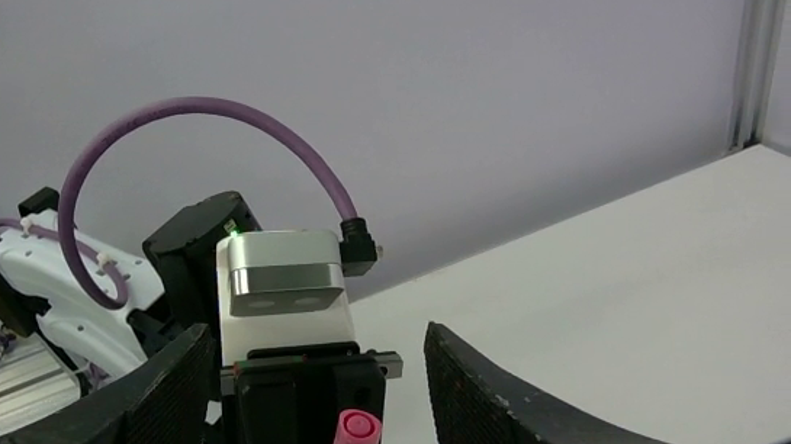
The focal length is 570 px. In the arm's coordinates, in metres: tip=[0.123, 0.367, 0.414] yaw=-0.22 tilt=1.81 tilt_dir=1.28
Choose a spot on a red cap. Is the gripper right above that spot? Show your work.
Red cap: pixel (360, 427)
Where the gripper would land: (345, 410)
Offset right in the image ~ 0.003 m
Offset up in the image ~ -0.006 m
Image right, in the arm's axes = (cos(yaw), sin(yaw)) = (cos(-0.22), sin(-0.22)) = (0.976, -0.218)
Image up, in the arm's axes = (-sin(yaw), cos(yaw)) = (0.218, 0.976)
Move = offset right * image right + offset up * image up = 0.003 * (0.976, -0.218) + (-0.006) * (0.218, 0.976) = (0.002, -0.007) m
New position = tip + move = (0.123, 0.367) + (0.002, -0.007) = (0.125, 0.360) m
Length of the move = sqrt(0.002**2 + (-0.007)**2) = 0.007 m
Lined up (within 0.02 m)? 0.007 < 0.02, so yes
